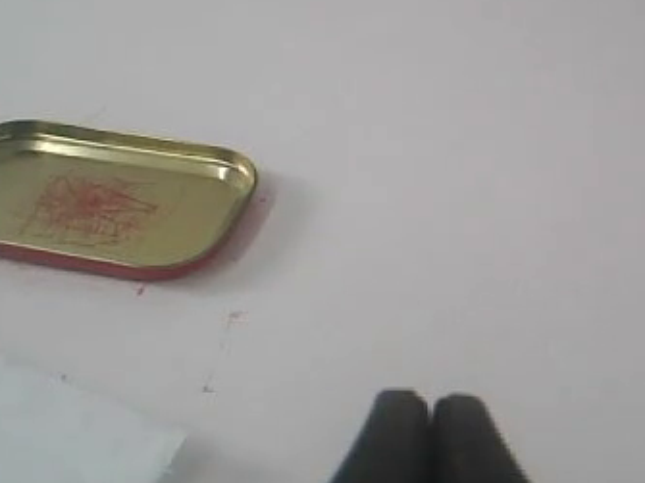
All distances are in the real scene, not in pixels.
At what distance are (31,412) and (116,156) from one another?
5.92 inches

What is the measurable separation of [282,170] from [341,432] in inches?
6.20

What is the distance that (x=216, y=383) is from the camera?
1.135 feet

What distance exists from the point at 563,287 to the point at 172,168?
187 millimetres

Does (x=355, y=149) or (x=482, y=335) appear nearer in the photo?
(x=482, y=335)

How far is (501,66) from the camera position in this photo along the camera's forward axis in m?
0.52

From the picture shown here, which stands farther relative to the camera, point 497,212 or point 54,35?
point 54,35

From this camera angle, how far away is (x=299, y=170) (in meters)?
0.45

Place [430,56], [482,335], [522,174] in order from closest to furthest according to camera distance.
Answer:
[482,335], [522,174], [430,56]

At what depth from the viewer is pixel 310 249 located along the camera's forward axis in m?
0.40

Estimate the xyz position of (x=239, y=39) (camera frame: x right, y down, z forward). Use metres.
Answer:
(-0.047, -0.115, 0.545)

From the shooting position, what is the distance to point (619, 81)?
1.644ft

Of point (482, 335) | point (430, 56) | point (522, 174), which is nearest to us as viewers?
point (482, 335)

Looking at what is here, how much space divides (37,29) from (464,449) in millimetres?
515

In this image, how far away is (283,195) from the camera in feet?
1.41

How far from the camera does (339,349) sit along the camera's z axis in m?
0.36

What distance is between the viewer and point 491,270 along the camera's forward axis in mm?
386

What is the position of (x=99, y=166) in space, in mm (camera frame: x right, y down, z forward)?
(-101, -35, 448)

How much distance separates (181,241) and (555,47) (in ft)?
0.84

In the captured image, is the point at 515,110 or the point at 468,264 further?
the point at 515,110

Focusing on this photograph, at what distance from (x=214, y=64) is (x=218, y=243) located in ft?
0.53

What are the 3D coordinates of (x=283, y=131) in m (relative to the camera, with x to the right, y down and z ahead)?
(-0.019, -0.054, 0.470)

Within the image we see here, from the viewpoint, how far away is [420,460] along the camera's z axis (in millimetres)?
98
